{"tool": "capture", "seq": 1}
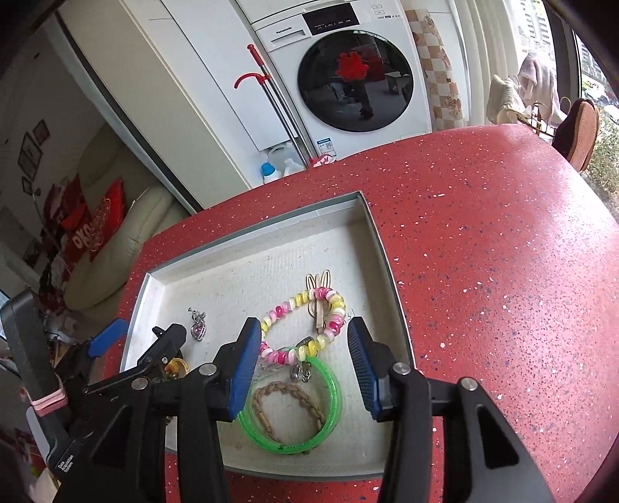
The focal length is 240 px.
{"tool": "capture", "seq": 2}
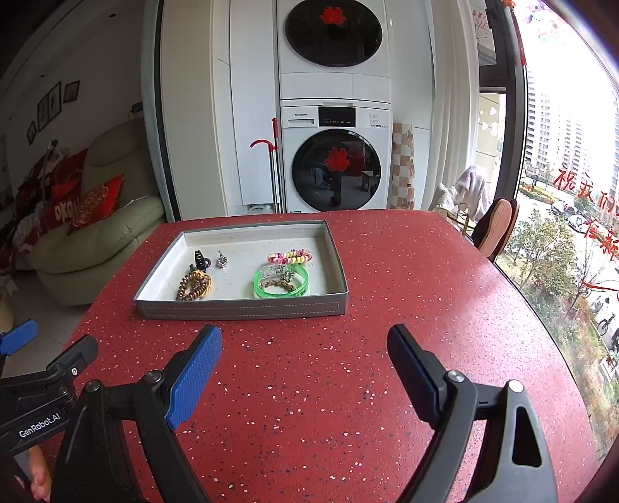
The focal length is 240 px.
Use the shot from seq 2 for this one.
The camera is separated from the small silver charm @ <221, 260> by 15.3 in.
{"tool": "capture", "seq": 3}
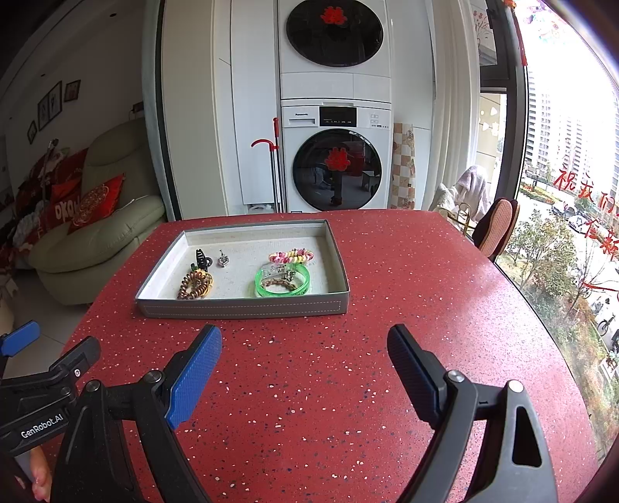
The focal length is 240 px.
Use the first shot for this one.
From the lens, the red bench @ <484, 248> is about 6.2 in away.
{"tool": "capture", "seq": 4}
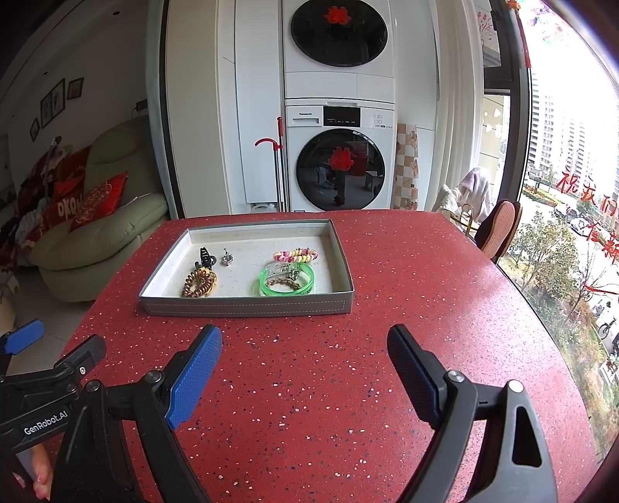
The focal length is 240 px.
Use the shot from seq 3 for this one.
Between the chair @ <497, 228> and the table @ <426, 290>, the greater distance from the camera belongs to the chair.
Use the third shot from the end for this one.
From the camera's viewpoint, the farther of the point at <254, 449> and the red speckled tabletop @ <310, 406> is the red speckled tabletop @ <310, 406>.
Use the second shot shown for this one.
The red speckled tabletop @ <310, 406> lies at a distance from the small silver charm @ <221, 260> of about 11.0 in.
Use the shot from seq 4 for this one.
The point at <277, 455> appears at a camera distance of 6.1 in.
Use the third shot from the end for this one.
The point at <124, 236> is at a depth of 30.7 in.
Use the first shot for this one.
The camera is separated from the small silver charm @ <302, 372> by 6.2 in.
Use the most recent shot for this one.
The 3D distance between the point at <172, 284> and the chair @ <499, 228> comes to 37.8 in.
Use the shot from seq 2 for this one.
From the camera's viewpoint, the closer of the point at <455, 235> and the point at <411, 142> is the point at <455, 235>.
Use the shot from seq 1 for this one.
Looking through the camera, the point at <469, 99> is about 29.7 in away.
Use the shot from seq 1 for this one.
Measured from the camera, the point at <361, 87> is 30.7 in away.
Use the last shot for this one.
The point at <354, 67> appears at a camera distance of 35.2 in.
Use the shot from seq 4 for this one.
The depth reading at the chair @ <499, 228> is 24.4 in.
